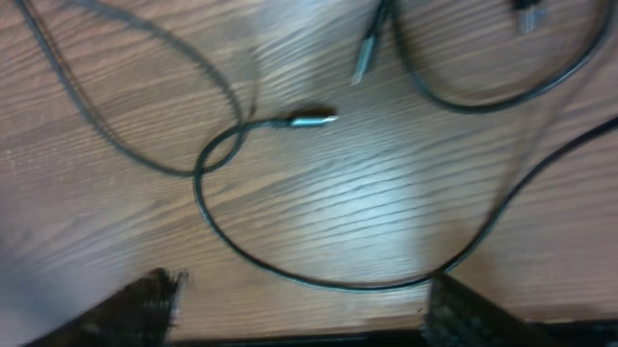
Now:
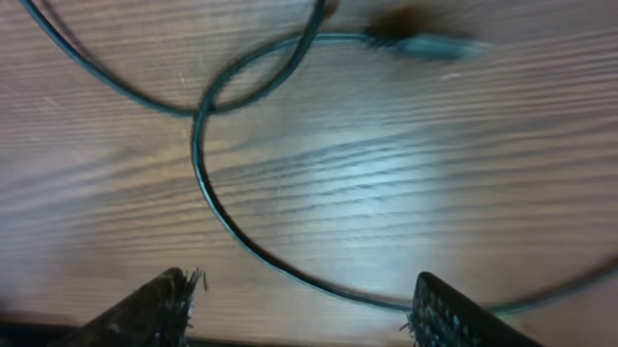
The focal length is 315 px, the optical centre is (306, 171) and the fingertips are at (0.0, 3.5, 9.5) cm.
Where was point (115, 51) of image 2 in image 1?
[146, 147]
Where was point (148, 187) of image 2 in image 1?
[174, 223]
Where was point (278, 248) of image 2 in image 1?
[264, 254]
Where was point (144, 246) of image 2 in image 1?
[176, 266]
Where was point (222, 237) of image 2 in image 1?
[226, 252]
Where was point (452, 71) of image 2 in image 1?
[328, 130]
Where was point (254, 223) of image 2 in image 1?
[244, 239]
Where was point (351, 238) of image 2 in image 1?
[309, 240]
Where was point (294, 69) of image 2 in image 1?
[242, 143]
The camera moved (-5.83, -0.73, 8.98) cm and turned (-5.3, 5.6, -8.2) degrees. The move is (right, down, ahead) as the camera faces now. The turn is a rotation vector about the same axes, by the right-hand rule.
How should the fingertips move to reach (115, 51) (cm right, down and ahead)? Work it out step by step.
Same point in image 1: (146, 147)
Lens distortion: small
Corrected for the turn = (146, 147) rotated by (5.3, -5.6, 8.2) degrees = (110, 89)
Parallax in y = 89 - 51 = 38 px
Pixels from centre = 89 - 171 = -82 px
Depth = (focal length * move down - pixels from centre * move ahead) / parallax = (315 * (-0.73) - (-82) * 8.98) / 38 = (-229.95 - (-736.36)) / 38 = 506.41 / 38 = 13.3 cm
Right of the camera ≈ -8.2 cm
Down from the camera ≈ -5.2 cm
From the fingertips = (right, down, depth) - fingertips = (-8.2, -5.2, 13.3) - (0.0, 3.5, 9.5) = (-8.2, -8.7, 3.8) cm
Between the fingers? no
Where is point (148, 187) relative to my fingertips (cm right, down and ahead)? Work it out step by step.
Same point in image 1: (174, 223)
Lens distortion: small
Corrected for the turn = (174, 223) rotated by (5.3, -5.6, 8.2) degrees = (133, 173)
Parallax in x = 133 - 148 = -15 px
Pixels from centre = 133 - 306 = -173 px
Depth = (focal length * move right - pixels from centre * move ahead) / parallax = (315 * (-5.83) - (-173) * 8.98) / (-15) = (-1836.45 - (-1553.54)) / (-15) = -282.91 / (-15) = 18.9 cm
Right of the camera = (x - centre x) * depth / focal length = (148 - 306) * 18.9 / 315 = -9.5 cm
Down from the camera = (y - centre y) * depth / focal length = (187 - 171) * 18.9 / 315 = 1.0 cm
From the fingertips = (right, down, depth) - fingertips = (-9.5, 1.0, 18.9) - (0.0, 3.5, 9.5) = (-9.5, -2.5, 9.4) cm
Between the fingers? no
